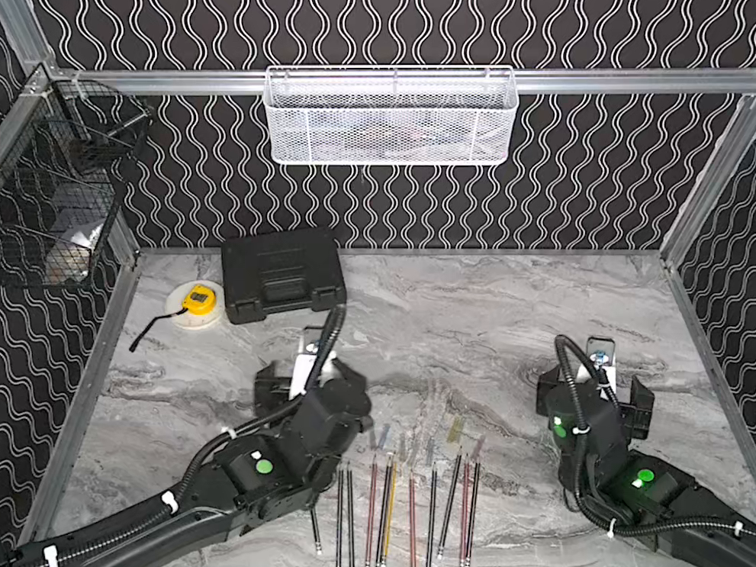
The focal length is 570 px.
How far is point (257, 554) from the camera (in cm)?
84.9
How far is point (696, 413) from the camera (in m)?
0.986
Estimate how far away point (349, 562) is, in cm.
83.1
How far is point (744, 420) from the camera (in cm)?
103.4
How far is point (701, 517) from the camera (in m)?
0.538
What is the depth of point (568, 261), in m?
1.218
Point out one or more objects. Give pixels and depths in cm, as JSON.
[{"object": "dark blue pencil", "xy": [384, 509], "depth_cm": 87.9}, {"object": "black plastic tool case", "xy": [262, 273], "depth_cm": 111.8}]
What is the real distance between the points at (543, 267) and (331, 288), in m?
0.461
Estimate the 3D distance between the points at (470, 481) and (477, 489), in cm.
1.7
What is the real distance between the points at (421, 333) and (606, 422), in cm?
52.7
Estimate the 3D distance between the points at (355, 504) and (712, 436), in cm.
61.1
